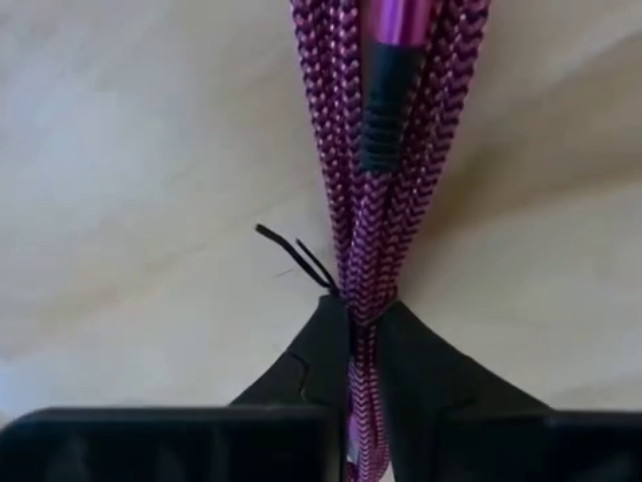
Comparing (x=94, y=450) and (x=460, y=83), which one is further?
(x=460, y=83)

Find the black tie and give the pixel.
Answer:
(294, 255)

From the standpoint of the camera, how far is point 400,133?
7.6cm

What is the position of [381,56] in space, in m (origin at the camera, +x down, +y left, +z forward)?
(-0.030, -0.010, 0.070)

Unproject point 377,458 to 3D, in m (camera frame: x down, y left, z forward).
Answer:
(0.057, -0.015, 0.113)

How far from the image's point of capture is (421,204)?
0.085m

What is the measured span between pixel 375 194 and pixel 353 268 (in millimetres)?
18

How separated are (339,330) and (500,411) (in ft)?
0.112

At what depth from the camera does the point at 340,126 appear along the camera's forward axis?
0.261ft

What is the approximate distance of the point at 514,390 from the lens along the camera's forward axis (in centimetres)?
6.1

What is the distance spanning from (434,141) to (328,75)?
0.073ft

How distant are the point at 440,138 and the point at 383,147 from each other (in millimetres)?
11

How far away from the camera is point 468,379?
6.4 cm

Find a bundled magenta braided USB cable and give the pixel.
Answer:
(388, 161)

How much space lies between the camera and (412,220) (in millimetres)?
86

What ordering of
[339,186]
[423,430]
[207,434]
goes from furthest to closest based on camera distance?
[339,186], [423,430], [207,434]

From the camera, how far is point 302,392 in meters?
0.060

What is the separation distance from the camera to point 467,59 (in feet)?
0.234

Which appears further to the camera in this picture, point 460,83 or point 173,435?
point 460,83
